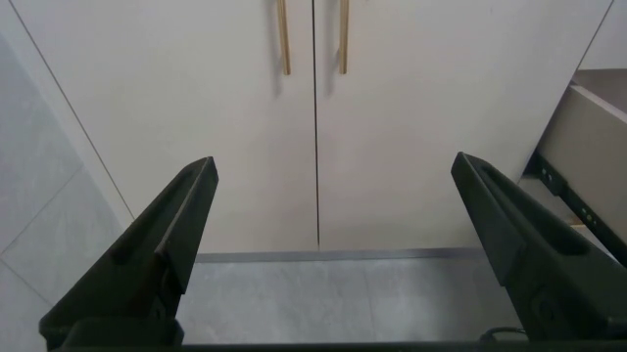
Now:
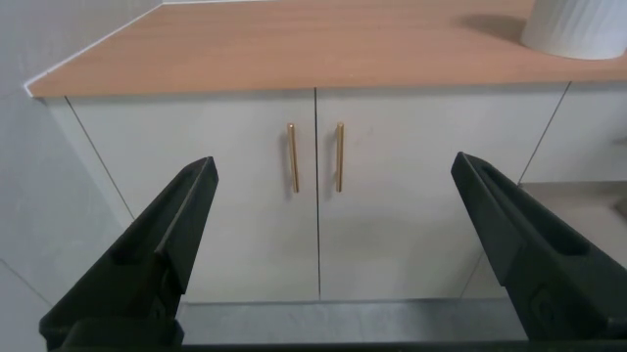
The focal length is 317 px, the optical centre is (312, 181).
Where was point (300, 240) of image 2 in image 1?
[293, 160]
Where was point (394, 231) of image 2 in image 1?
[410, 147]
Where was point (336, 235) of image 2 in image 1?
[338, 153]
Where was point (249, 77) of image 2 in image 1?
out of view
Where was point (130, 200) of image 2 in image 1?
[76, 96]
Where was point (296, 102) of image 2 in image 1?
out of view
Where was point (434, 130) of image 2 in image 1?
out of view
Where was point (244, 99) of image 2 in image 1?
out of view
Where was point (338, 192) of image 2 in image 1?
[342, 75]
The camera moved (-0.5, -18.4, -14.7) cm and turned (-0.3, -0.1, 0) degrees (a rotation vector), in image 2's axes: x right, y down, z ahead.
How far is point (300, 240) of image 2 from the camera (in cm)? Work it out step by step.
In image 1: (293, 160)
Lens distortion: small
Without the rotation = (293, 160) rotated by (0.3, 0.1, 0) degrees = (294, 158)
Disparity in y = 158 - 240 = -82 px
Pixels from centre = 158 - 181 = -23 px
Depth = (focal length · move down - pixels from centre · move ahead) / disparity = (317 · (-18.4) - (-23) · (-14.7)) / (-82) = (-5832.8 - 338.1) / (-82) = -6170.9 / (-82) = 75.3 cm
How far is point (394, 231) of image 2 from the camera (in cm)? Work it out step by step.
In image 1: (410, 147)
Lens distortion: small
Without the rotation = (410, 147) rotated by (0.3, 0.1, 0) degrees = (411, 145)
Disparity in y = 145 - 231 = -86 px
Pixels from centre = 145 - 181 = -36 px
Depth = (focal length · move down - pixels from centre · move ahead) / disparity = (317 · (-18.4) - (-36) · (-14.7)) / (-86) = (-5832.8 - 529.2) / (-86) = -6362 / (-86) = 74.0 cm
